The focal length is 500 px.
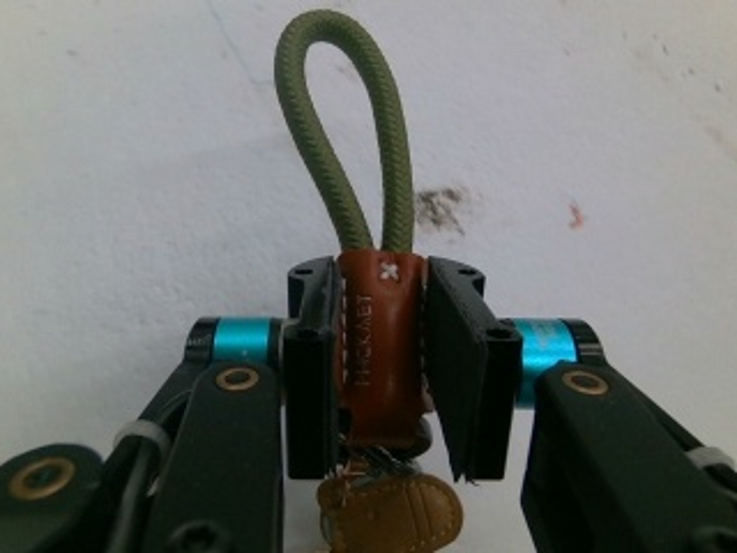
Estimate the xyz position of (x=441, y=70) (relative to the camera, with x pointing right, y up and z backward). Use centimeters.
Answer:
(3.1, 9.0, -22.1)

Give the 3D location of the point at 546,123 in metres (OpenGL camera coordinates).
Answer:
(0.075, 0.065, -0.218)

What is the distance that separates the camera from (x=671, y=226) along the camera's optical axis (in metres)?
0.205

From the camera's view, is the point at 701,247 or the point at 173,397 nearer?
the point at 173,397

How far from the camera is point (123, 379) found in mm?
142

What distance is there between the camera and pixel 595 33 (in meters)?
0.251

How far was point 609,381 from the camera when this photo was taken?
0.074m

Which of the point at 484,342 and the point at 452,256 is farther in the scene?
the point at 452,256

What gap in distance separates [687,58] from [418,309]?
24.0 cm

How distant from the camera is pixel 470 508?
0.143 metres

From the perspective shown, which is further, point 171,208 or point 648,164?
point 648,164

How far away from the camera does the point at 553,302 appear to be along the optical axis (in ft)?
0.590

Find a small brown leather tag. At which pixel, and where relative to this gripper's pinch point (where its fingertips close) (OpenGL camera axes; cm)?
[390, 517], offset (0.2, -3.7, 2.2)

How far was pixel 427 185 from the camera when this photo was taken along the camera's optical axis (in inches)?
7.56

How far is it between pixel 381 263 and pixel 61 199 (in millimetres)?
126

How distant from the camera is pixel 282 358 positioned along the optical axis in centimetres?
7.7

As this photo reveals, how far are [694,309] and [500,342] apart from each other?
0.151 metres

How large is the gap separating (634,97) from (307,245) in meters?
0.171

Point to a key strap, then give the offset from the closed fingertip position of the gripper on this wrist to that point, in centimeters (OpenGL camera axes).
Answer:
[378, 335], offset (0.0, -0.4, 1.7)
